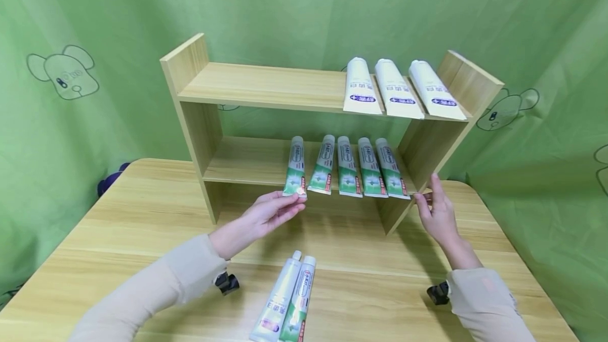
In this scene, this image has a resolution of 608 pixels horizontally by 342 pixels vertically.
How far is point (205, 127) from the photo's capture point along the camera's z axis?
438mm

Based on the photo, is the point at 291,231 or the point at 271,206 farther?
the point at 291,231

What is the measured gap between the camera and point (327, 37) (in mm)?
455

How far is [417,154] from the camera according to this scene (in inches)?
19.00

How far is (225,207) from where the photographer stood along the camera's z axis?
608 mm

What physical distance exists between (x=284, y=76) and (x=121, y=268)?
50.2 centimetres

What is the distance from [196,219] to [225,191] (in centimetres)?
10.3

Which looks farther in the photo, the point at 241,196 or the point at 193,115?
the point at 241,196

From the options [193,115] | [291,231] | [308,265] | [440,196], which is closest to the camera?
[193,115]

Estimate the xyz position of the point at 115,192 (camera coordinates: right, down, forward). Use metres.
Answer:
(-0.475, 0.060, 0.593)

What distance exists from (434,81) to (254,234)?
1.193 feet

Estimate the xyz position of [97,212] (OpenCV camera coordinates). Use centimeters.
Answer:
(-48.2, 10.8, 54.7)

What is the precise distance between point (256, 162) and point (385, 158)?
258 millimetres

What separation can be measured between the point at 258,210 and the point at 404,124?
45.2 centimetres

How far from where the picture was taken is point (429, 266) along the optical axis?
53.6 centimetres

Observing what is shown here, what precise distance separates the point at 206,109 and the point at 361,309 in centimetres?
49.3

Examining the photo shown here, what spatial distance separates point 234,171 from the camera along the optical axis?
1.544 feet

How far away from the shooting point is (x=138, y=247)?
1.637 ft

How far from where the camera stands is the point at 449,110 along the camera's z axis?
330 millimetres

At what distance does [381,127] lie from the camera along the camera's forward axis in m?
0.626

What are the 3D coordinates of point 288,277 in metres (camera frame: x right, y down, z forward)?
(-0.031, 0.227, 0.469)

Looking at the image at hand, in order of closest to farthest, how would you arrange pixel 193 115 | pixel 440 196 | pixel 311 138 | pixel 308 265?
pixel 193 115 → pixel 440 196 → pixel 308 265 → pixel 311 138
